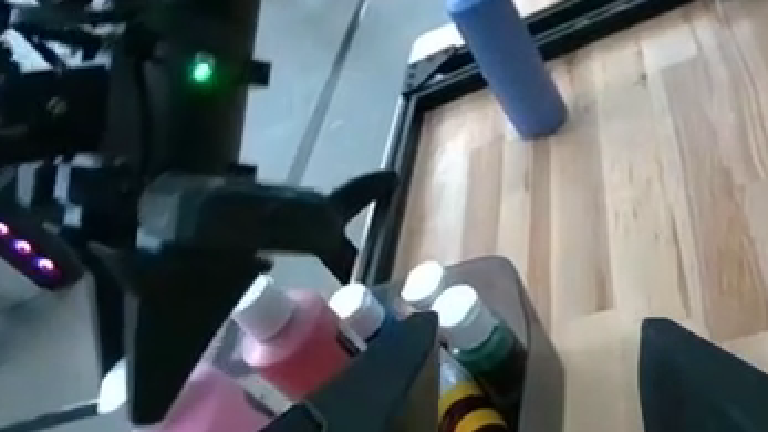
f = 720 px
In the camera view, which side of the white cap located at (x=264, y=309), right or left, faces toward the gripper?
right
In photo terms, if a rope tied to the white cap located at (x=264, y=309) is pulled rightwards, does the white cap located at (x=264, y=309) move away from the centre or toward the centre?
toward the centre
